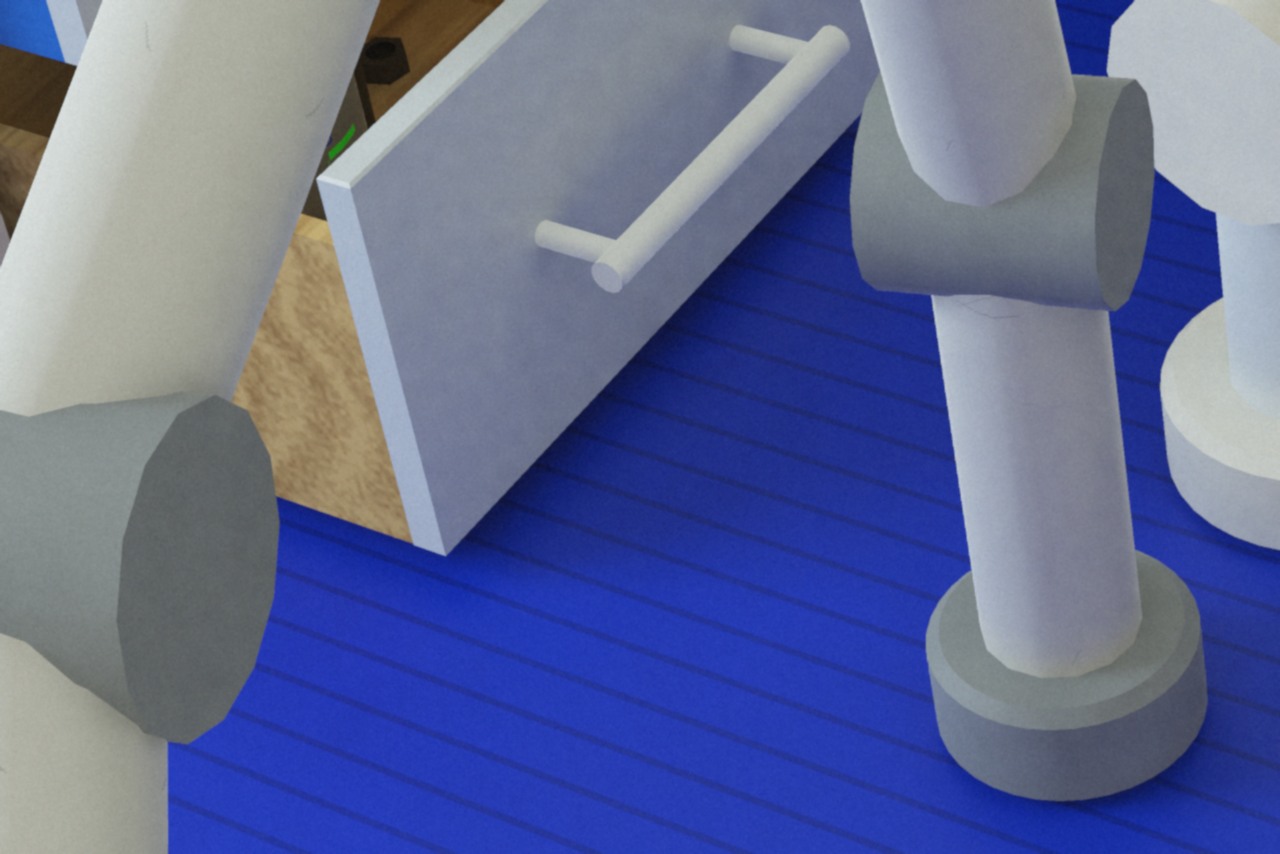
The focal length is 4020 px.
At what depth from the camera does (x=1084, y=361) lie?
1.013 metres

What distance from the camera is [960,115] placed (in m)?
0.944

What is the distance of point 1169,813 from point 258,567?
0.463 m

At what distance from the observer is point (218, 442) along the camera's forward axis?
654 millimetres

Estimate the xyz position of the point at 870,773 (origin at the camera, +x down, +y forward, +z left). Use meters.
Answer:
(0.096, 1.109, -0.064)

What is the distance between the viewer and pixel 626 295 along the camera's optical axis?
1231 mm

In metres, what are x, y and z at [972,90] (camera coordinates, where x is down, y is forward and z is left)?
(-0.078, 0.937, -0.078)

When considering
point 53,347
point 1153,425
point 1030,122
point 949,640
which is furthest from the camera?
point 1153,425

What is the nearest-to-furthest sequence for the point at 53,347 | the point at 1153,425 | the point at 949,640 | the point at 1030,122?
the point at 53,347 → the point at 1030,122 → the point at 949,640 → the point at 1153,425

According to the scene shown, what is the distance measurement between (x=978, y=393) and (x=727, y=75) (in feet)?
0.841

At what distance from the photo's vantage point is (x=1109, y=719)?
106.6 cm

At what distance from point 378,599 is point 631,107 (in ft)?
0.543

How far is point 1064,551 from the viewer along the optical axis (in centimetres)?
104.6

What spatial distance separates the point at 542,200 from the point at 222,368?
1.719 ft

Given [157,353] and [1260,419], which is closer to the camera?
[157,353]

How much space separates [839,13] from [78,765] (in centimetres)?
70.3

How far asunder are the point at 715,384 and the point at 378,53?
21.2cm

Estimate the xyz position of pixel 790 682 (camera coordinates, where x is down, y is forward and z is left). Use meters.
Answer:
(0.073, 1.142, -0.043)

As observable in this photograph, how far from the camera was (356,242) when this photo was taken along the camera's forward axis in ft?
3.654

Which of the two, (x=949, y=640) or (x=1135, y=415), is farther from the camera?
(x=1135, y=415)

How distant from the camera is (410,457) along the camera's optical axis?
116.5cm

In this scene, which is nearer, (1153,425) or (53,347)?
(53,347)

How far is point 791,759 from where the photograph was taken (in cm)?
111.8
